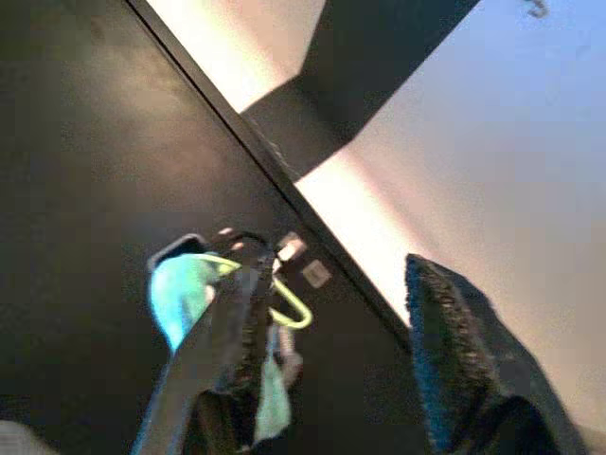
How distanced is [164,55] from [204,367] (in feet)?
2.814

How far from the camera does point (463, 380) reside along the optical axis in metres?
0.074

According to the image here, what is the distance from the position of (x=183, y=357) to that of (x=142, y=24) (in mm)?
901

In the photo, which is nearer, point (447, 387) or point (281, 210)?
point (447, 387)

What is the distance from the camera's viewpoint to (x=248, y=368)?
2.95 inches

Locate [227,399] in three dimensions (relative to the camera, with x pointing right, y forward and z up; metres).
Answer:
(-0.014, 0.069, -0.032)

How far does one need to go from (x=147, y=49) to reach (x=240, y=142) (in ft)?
0.884

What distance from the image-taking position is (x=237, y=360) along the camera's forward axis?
74 mm

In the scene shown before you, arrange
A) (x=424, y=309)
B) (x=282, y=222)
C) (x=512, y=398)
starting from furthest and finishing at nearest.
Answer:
(x=282, y=222) → (x=424, y=309) → (x=512, y=398)

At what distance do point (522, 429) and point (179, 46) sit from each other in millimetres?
889

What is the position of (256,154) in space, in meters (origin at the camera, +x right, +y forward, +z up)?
(-0.099, 0.805, 0.141)

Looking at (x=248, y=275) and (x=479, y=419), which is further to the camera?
(x=248, y=275)

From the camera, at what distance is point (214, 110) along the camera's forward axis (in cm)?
80.4

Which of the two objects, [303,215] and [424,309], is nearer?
[424,309]

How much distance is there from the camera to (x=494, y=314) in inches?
3.33

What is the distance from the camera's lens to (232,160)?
79.0 centimetres

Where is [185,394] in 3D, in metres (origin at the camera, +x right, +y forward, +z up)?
(-0.021, 0.069, -0.031)

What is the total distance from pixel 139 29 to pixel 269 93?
0.320 m

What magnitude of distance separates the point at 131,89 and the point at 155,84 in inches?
1.89

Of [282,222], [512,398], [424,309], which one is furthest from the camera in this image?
[282,222]

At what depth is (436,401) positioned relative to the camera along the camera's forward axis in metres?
0.083

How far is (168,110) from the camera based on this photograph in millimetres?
768

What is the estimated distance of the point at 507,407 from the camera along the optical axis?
67 mm
